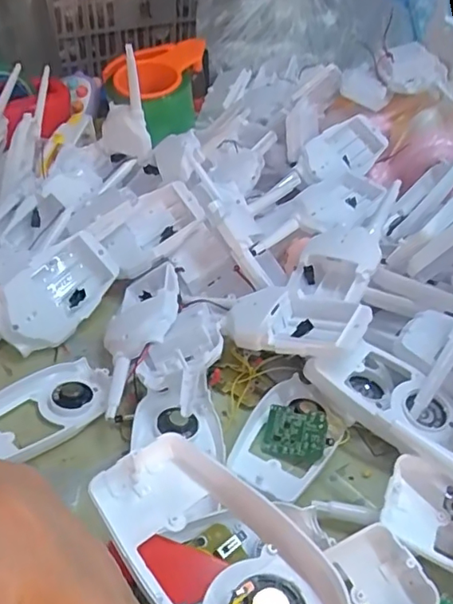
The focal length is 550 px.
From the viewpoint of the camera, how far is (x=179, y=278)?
19.16 inches

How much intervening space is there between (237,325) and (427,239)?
159 millimetres

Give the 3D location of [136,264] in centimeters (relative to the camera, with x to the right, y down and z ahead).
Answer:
(-8.0, -3.3, 48.7)

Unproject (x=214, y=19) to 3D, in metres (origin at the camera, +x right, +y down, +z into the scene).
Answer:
(-0.017, -0.371, 0.748)

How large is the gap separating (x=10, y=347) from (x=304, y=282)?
24.7cm

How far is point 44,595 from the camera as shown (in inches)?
5.01

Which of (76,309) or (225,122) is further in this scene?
(225,122)

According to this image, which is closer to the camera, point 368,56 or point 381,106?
point 381,106

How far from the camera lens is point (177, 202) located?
1.660 feet

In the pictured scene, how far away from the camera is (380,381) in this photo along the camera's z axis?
41.0cm

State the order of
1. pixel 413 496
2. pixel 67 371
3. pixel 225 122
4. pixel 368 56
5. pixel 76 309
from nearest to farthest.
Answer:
1. pixel 413 496
2. pixel 67 371
3. pixel 76 309
4. pixel 225 122
5. pixel 368 56

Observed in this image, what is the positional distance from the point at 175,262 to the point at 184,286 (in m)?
0.024

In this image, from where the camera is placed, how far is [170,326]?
40.9 cm

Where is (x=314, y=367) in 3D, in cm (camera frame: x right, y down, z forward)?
(6.1, 4.6, 38.2)

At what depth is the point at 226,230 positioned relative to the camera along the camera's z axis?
0.458 metres

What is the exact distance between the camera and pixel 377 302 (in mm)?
441

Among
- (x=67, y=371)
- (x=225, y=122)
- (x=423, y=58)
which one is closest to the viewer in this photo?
(x=67, y=371)

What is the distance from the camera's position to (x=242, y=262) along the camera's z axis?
0.462m

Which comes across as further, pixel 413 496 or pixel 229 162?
pixel 229 162

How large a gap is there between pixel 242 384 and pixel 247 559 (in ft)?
0.678

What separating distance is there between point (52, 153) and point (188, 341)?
0.976ft

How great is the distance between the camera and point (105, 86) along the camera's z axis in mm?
678

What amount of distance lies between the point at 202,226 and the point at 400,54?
355 millimetres
